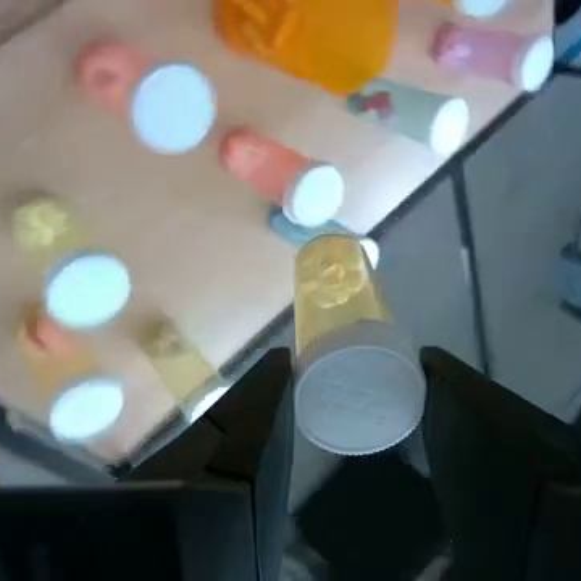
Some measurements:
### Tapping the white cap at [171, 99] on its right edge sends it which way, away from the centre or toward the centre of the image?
away from the centre

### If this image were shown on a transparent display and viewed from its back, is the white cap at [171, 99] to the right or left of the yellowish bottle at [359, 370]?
right

